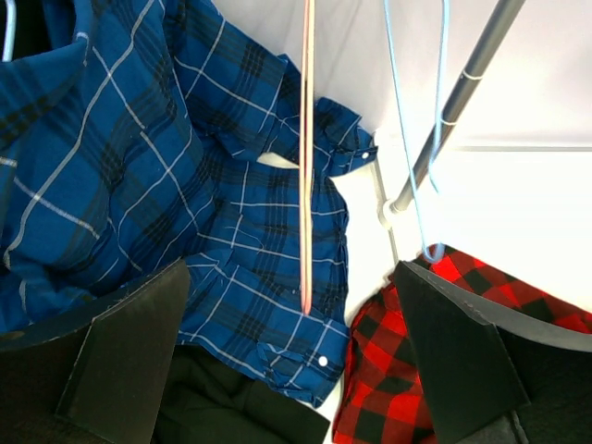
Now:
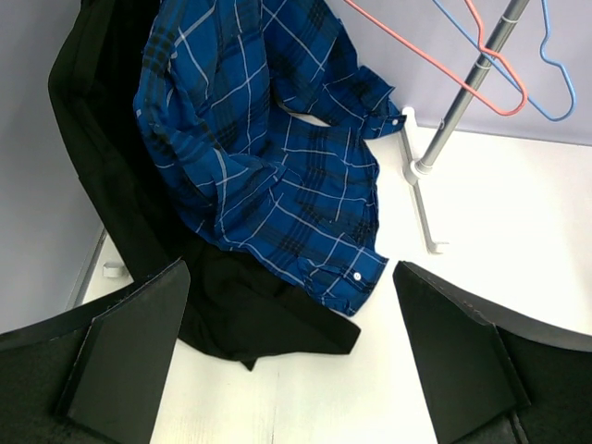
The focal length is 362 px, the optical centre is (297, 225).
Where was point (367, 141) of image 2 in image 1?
[335, 179]
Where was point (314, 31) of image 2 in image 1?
[252, 80]
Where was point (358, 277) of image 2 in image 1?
[324, 362]
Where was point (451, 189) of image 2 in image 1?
[432, 228]
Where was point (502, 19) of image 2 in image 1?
[463, 75]
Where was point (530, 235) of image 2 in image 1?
[522, 277]
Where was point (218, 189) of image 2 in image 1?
hidden
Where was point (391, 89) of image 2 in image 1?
[359, 117]
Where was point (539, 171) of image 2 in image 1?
[533, 192]
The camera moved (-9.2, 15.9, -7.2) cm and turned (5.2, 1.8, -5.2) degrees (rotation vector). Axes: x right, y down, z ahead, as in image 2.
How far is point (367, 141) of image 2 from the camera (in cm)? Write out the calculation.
Same point in image 1: (335, 179)
Lens distortion: small
Corrected for the turn = (335, 179) rotated by (-5.2, -1.8, 5.2) degrees = (326, 215)
Shift in y = 215 − 141 = 74 px
Pixels from centre = 215 − 225 = -10 px
Depth = (focal length × move down − pixels from centre × move ahead) / shift = (362 × 15.9 − (-10) × (-7.2)) / 74 = (5755.8 − 72) / 74 = 5683.8 / 74 = 76.8 cm
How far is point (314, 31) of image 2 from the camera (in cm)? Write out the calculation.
Same point in image 1: (252, 80)
Lens distortion: small
Corrected for the turn = (252, 80) rotated by (-5.2, -1.8, 5.2) degrees = (254, 113)
Shift in y = 113 − 31 = 82 px
Pixels from centre = 113 − 225 = -112 px
Depth = (focal length × move down − pixels from centre × move ahead) / shift = (362 × 15.9 − (-112) × (-7.2)) / 82 = (5755.8 − 806.4) / 82 = 4949.4 / 82 = 60.4 cm
